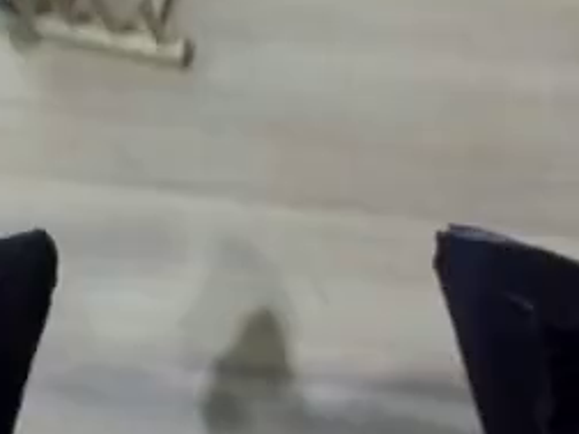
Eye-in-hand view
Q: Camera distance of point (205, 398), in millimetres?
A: The camera is 417mm from point (205, 398).
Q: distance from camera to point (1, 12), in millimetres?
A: It's roughly 446mm from the lens.
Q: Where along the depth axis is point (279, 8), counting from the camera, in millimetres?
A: The depth is 457mm.
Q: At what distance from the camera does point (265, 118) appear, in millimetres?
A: 444mm from the camera.
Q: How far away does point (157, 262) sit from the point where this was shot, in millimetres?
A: That's 431mm.
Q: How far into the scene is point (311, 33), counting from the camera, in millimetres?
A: Close to 453mm.
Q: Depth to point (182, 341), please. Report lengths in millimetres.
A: 423mm or so.
